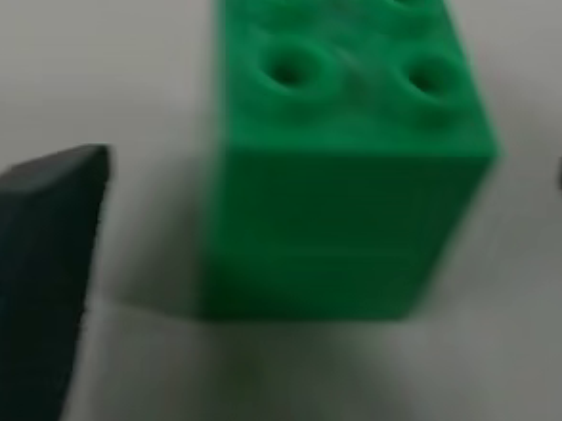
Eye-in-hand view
Give me the direct distance from the spot at pixel <406, 266> to the spot at pixel <345, 236>. (Unit: meters) Just the number.
0.011
Say the depth of the spot at pixel <406, 266>. (Unit: meters) Just the number.
0.100
How far off is the spot at pixel <327, 161> from whoever took this picture, in meters? Just the number.
0.084
Estimate the true distance between the spot at pixel <343, 29> and the spot at pixel <333, 138>. (Unit: meters) Just the number.
0.019
How far does the camera sit from the spot at pixel <312, 408>, in meters? Just the number.
0.102
What is the distance between the camera and the spot at pixel <343, 29>, in meters? Just the number.
0.094
